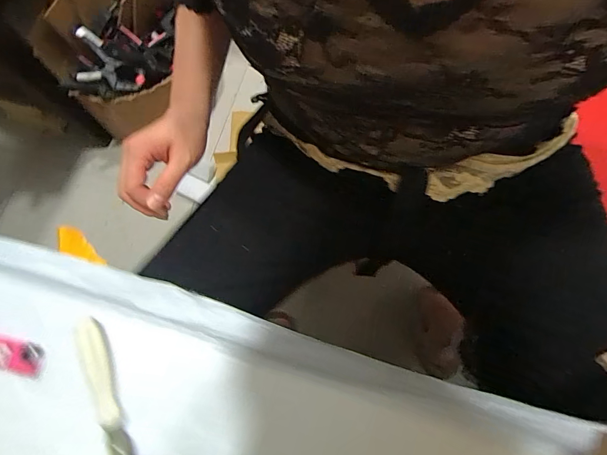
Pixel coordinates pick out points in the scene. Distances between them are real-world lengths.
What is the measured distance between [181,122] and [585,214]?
453mm

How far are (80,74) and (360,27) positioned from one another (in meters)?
0.833

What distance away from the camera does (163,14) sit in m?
0.902

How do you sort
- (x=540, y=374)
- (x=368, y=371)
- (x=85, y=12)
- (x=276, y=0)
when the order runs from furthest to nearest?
(x=85, y=12) > (x=540, y=374) > (x=368, y=371) > (x=276, y=0)

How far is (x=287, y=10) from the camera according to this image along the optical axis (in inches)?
8.77

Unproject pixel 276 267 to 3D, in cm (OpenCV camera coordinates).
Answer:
(-3.7, 5.3, 46.2)

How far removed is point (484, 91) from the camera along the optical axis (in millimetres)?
221

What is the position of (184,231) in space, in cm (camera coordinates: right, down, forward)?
(-14.7, 0.6, 42.4)

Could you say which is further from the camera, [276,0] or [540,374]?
[540,374]

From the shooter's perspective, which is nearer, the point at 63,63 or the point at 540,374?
the point at 540,374

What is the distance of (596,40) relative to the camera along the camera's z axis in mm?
188

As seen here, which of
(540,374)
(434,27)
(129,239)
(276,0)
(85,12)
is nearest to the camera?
(434,27)

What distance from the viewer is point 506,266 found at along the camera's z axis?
0.423 m

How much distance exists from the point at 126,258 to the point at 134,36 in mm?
583

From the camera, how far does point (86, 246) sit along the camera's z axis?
1034 mm

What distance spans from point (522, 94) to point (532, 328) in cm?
28.9

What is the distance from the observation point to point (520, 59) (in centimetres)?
20.0

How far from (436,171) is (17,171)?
141.1cm

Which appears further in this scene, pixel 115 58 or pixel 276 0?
pixel 115 58

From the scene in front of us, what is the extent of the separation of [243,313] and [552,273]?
0.342 meters

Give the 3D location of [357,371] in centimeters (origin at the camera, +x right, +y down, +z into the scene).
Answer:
(4.6, 12.4, 30.8)

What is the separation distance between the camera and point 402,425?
27.8cm

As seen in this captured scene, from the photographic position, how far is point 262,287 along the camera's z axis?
1.480 feet
